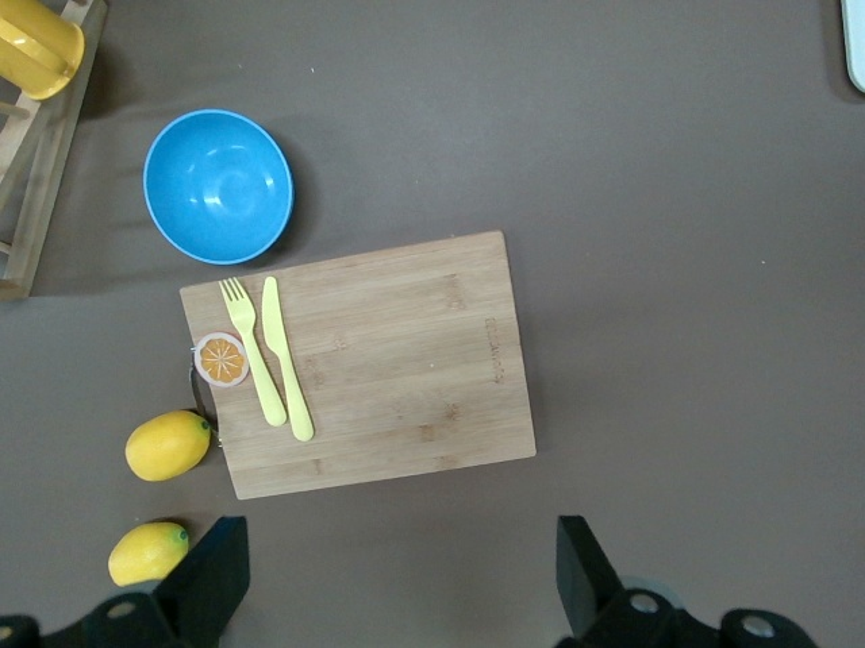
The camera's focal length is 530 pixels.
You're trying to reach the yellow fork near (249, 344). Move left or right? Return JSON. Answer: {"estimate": "left"}
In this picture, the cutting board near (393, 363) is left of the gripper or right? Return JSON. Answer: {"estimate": "left"}
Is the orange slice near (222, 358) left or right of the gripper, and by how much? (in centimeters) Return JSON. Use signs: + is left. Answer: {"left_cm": 21.0}
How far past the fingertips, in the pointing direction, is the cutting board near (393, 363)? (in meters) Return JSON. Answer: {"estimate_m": 0.370}
